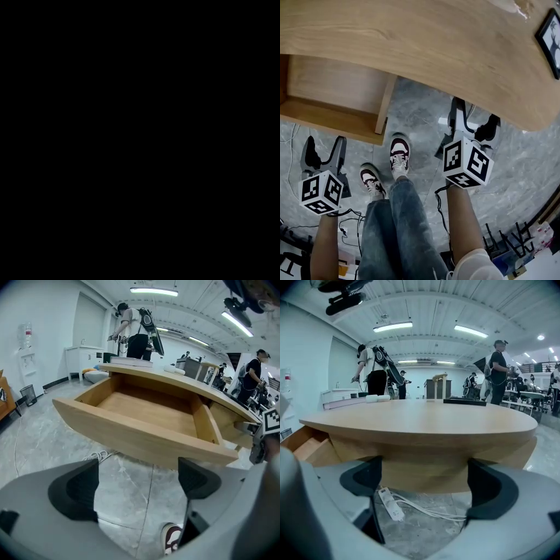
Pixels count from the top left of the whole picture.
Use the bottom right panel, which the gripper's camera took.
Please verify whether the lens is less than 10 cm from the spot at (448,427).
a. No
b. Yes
b
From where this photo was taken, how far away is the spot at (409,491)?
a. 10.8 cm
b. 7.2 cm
a
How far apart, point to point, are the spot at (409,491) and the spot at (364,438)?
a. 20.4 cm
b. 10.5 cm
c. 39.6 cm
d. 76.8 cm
b
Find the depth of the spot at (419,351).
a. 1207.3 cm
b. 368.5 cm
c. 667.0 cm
b
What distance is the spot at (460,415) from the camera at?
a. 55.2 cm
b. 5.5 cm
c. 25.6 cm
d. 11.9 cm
d
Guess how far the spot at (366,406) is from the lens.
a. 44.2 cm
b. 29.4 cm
b
